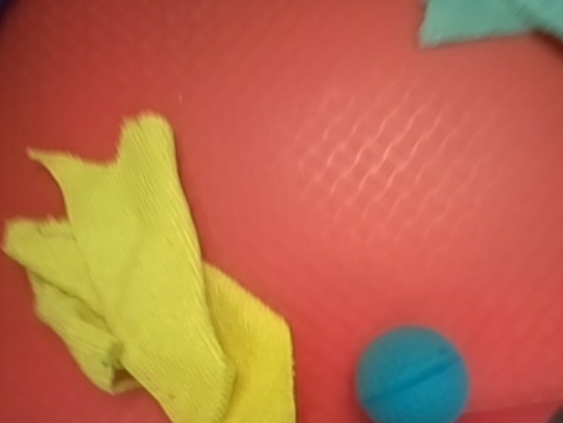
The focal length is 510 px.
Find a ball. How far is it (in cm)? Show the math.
Pixel: (413, 377)
Edges: (357, 383), (468, 383)
Span in pixels = 468 - 357 = 111 px
Physical span ~ 4.0 cm
Distance = focal length * physical span / span in pixels = 510 * 4.0 / 111 = 18.4 cm
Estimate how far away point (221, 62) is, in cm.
21.0
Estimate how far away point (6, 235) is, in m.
0.207
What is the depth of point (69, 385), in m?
0.207
